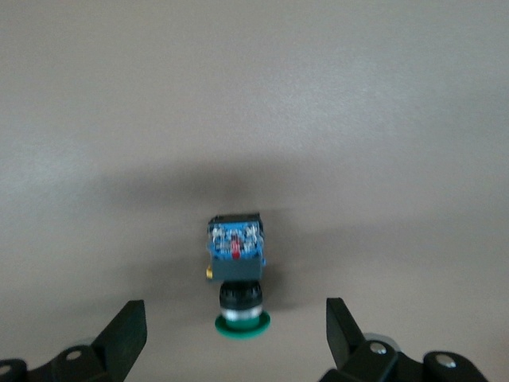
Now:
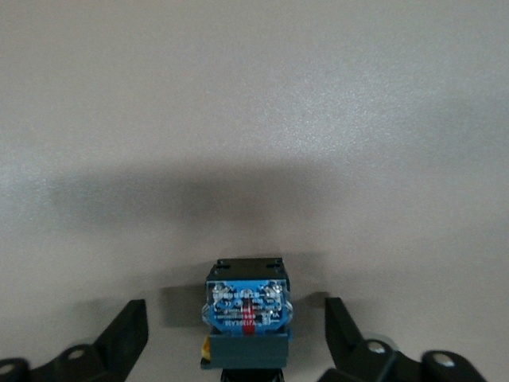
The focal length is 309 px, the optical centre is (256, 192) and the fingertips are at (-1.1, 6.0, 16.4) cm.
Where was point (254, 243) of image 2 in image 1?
[239, 203]
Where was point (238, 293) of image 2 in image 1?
[228, 232]
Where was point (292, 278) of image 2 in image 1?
[266, 225]
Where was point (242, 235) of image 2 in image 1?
[231, 198]
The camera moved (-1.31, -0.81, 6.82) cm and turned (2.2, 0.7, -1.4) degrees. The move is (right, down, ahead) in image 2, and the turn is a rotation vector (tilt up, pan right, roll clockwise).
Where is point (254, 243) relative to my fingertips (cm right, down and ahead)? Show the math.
Match in image 1: (239, 203)
Lens distortion: small
Corrected for the turn = (239, 203) rotated by (-2.2, -0.7, 1.4) degrees = (235, 214)
Shift in y = 214 − 243 = -29 px
Pixels from centre = 214 − 192 = 22 px
Depth = (focal length × move down − pixels from centre × move ahead) ÷ shift = (309 × (-0.81) − 22 × 6.82) ÷ (-29) = (-250.29 − 150.04) ÷ (-29) = -400.33 ÷ (-29) = 13.8 cm
Right of the camera = (x − centre x) × depth ÷ focal length = (254 − 256) × 13.8 ÷ 309 = -0.1 cm
Down from the camera = (y − centre y) × depth ÷ focal length = (243 − 192) × 13.8 ÷ 309 = 2.3 cm
Offset = (right, down, depth) − fingertips = (-0.1, 2.3, 13.8) − (-1.1, 6.0, 16.4) = (1.0, -3.7, -2.6) cm
Between the fingers? no
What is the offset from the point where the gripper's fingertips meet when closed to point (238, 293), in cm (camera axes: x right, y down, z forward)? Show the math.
Match in image 1: (228, 232)
Lens distortion: small
Corrected for the turn = (228, 232) rotated by (-2.2, -0.7, 1.4) degrees = (223, 243)
Shift in y = 243 − 293 = -50 px
Pixels from centre = 243 − 192 = 51 px
Depth = (focal length × move down − pixels from centre × move ahead) ÷ shift = (309 × (-0.81) − 51 × 6.82) ÷ (-50) = (-250.29 − 347.82) ÷ (-50) = -598.11 ÷ (-50) = 12.0 cm
Right of the camera = (x − centre x) × depth ÷ focal length = (238 − 256) × 12.0 ÷ 309 = -0.7 cm
Down from the camera = (y − centre y) × depth ÷ focal length = (293 − 192) × 12.0 ÷ 309 = 3.9 cm
Offset = (right, down, depth) − fingertips = (-0.7, 3.9, 12.0) − (-1.1, 6.0, 16.4) = (0.4, -2.1, -4.4) cm
Between the fingers? no
